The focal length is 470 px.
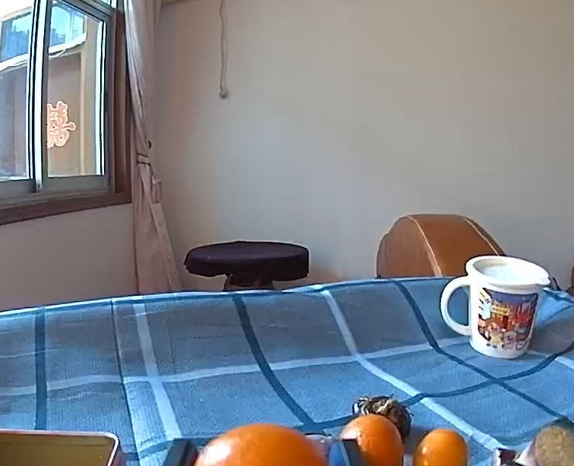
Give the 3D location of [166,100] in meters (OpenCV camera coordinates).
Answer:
(-0.696, -0.814, 2.644)

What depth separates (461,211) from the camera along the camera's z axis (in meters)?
2.499

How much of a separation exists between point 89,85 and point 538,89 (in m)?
2.459

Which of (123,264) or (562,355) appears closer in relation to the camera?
(562,355)

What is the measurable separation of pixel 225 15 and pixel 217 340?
2574 millimetres

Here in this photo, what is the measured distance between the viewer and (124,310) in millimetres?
443

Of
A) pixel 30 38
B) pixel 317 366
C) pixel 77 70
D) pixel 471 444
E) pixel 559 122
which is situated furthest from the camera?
pixel 559 122

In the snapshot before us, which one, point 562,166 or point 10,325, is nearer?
point 10,325

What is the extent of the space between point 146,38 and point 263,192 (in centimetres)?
108.8

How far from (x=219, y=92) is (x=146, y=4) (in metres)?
0.685

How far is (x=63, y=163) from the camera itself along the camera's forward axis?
79.59 inches

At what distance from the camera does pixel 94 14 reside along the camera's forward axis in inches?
80.96

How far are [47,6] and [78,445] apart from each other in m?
2.034

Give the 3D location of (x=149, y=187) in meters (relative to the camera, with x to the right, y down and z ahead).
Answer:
(-0.727, -0.261, 2.426)

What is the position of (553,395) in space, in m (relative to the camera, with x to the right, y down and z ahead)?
(0.262, 0.143, 0.378)

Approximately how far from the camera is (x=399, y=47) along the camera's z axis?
8.055 feet

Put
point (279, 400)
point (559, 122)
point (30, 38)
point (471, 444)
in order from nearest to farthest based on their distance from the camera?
point (471, 444)
point (279, 400)
point (30, 38)
point (559, 122)

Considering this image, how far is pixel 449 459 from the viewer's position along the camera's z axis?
246 mm

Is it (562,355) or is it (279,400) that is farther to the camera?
(562,355)

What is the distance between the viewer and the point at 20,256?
1.507m

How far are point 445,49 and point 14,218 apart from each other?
7.593ft

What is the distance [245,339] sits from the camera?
451 mm

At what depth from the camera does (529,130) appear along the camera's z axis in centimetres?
239.4
